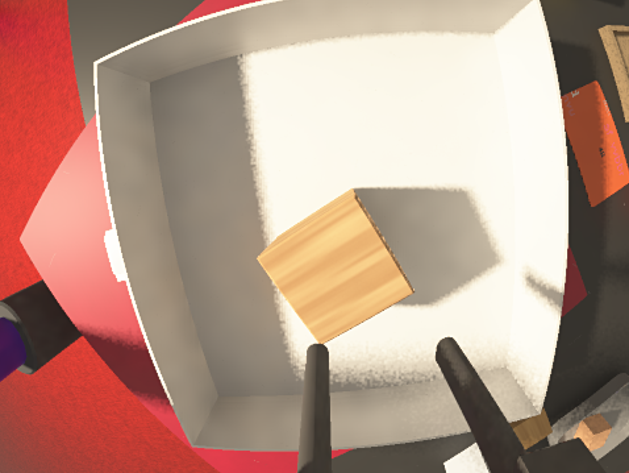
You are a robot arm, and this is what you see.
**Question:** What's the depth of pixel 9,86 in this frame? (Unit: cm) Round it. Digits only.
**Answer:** 94

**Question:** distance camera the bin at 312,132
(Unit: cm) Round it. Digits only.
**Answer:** 20

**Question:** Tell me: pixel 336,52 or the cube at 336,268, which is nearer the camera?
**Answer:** cube at 336,268

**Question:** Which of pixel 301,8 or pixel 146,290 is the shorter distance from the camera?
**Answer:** pixel 301,8

